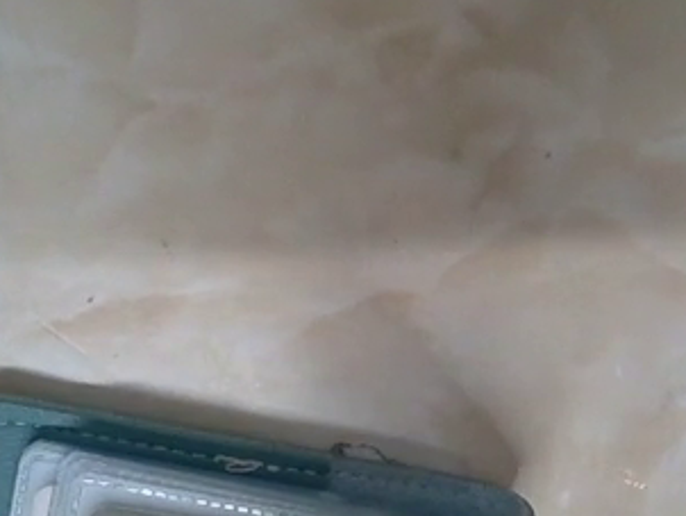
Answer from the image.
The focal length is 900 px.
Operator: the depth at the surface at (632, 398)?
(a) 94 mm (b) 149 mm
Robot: (b)
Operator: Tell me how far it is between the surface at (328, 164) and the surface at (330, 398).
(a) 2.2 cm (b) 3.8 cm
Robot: (b)
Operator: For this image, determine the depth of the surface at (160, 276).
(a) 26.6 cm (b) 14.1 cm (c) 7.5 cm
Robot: (b)
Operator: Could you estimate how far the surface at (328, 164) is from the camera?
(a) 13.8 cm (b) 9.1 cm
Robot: (a)
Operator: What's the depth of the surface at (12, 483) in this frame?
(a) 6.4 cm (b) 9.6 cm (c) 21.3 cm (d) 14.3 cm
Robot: (d)
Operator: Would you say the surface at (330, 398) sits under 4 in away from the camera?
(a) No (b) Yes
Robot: (a)
